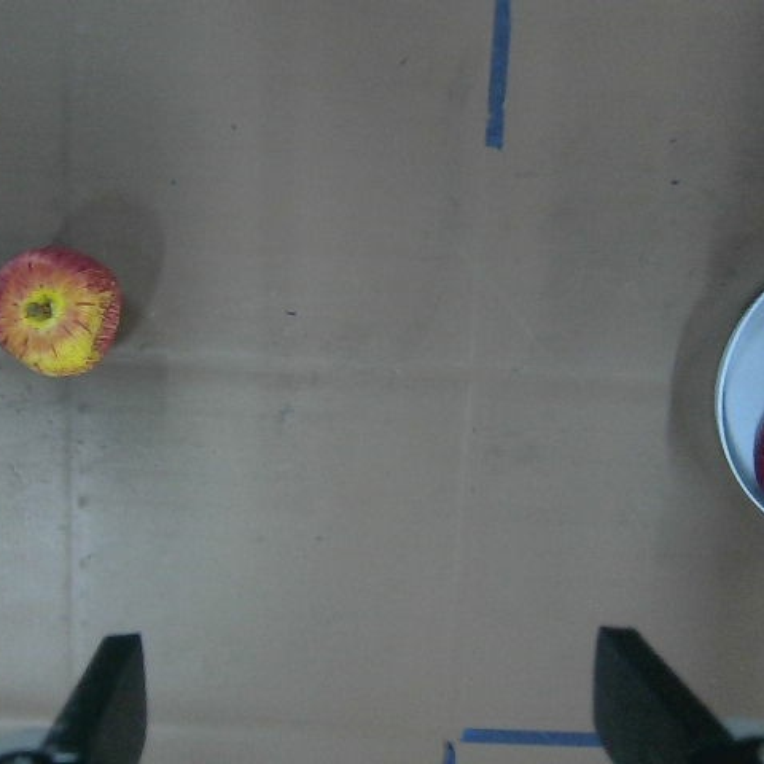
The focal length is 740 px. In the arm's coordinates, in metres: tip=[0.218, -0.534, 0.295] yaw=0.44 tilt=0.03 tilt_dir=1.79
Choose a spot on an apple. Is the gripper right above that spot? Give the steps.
Apple: at (54, 303)
Going straight down, the gripper lands at: (330, 444)
Gap right in the picture ≈ -0.144 m
Gap up in the picture ≈ 0.087 m
Picture right, in the arm's axes = (cos(yaw), sin(yaw)) = (cos(0.44), sin(0.44)) = (0.905, 0.426)
Picture up, in the arm's axes = (-sin(yaw), cos(yaw)) = (-0.426, 0.905)
Move = gap right × picture right + gap up × picture up = -0.144 × (0.905, 0.426) + 0.087 × (-0.426, 0.905) = (-0.167, 0.017) m
New position = tip + move = (0.218, -0.534) + (-0.167, 0.017) = (0.051, -0.517) m
Length of the move = √((-0.167)² + 0.017²) = 0.168 m
Lined up (within 0.02 m)? 0.168 ≥ 0.02, so no
